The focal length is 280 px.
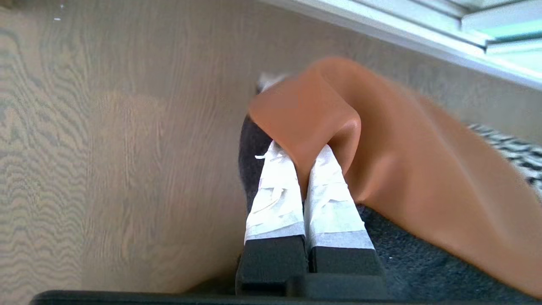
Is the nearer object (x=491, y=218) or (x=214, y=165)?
(x=491, y=218)

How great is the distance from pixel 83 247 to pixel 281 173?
62.0 centimetres

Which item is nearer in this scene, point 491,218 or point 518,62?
point 491,218

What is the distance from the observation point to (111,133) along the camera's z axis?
522 mm

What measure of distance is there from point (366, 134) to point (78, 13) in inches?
21.39

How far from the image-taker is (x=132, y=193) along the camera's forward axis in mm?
561

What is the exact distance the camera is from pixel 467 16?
0.620 meters

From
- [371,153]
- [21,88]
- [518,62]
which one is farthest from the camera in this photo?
[518,62]

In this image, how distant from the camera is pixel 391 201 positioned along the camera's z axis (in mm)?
132

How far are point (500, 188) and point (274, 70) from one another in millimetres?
517

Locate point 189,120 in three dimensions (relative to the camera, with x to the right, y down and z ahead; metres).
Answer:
(-0.167, -0.072, 0.564)

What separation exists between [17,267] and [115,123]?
329 millimetres

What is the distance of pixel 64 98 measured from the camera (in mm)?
484

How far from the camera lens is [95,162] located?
0.524 metres

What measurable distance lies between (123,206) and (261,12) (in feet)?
1.589

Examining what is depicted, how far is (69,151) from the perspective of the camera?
50.6cm

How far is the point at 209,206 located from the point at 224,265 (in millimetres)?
162

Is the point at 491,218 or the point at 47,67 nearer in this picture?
the point at 491,218

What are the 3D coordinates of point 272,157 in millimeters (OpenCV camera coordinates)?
(0, 1, 109)

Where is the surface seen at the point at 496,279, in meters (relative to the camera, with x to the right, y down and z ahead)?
(0.103, 0.057, 0.127)

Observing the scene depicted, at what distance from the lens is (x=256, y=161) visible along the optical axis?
124 mm

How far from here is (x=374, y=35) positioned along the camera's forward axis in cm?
66.1

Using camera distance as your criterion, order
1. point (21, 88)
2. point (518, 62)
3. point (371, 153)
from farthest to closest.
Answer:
point (518, 62) > point (21, 88) > point (371, 153)
